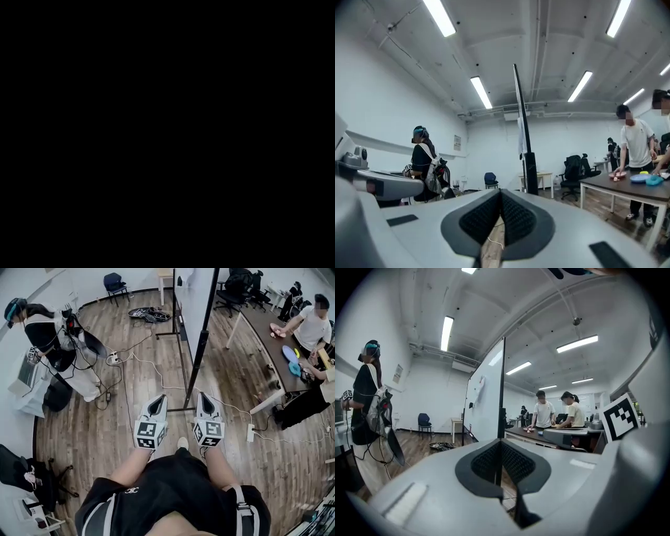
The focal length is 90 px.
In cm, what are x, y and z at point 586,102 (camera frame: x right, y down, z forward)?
(358.6, -143.8, 317.6)

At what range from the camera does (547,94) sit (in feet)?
10.630

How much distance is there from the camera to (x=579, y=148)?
2.970 meters

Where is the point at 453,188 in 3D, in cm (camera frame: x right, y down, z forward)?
(-155.7, 172.0, 250.3)

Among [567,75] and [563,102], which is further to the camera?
[563,102]

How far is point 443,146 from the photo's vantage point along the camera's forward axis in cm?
259.0

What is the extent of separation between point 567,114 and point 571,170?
82.33 inches

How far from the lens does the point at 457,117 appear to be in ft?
11.229

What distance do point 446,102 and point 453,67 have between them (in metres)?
1.169

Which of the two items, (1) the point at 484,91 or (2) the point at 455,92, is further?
(2) the point at 455,92

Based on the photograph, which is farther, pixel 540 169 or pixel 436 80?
pixel 540 169

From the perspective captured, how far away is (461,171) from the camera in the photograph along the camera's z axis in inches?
126.79

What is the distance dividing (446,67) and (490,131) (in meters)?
2.641

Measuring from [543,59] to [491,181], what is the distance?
12.111 feet

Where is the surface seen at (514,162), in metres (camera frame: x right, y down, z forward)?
(0.464, 1.059, 3.357)

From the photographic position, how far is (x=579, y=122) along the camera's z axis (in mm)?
3239

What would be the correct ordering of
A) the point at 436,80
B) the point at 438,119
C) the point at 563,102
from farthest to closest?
the point at 563,102
the point at 438,119
the point at 436,80

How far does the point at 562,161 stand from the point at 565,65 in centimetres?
307.1

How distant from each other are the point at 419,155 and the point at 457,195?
2294 millimetres

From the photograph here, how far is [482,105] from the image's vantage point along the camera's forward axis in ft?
11.333

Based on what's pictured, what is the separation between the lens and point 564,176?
242.4 cm

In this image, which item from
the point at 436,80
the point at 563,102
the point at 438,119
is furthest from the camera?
the point at 563,102

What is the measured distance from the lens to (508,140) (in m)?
3.648
